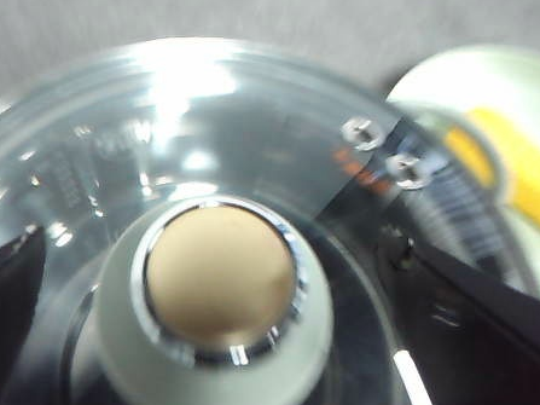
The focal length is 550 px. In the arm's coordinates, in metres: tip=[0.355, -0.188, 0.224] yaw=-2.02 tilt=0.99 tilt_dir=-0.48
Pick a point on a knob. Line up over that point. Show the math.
Knob: pixel (220, 279)
Going straight down, the gripper lands at: (211, 262)
Error right in the picture ≈ 0.003 m
Error up in the picture ≈ -0.004 m
Picture right, in the arm's axes = (cos(yaw), sin(yaw)) = (cos(-2.02), sin(-2.02)) = (-0.434, -0.901)
Picture up, in the arm's axes = (-sin(yaw), cos(yaw)) = (0.901, -0.434)
Move = error right × picture right + error up × picture up = 0.003 × (-0.434, -0.901) + (-0.004) × (0.901, -0.434) = (-0.005, -0.001) m
Goal = tip + move = (0.355, -0.188) + (-0.005, -0.001) = (0.350, -0.189) m
Distance to move = √((-0.005)² + (-0.001)²) = 0.005 m
Lined up to begin with (within 0.02 m)? 0.005 < 0.02, so yes
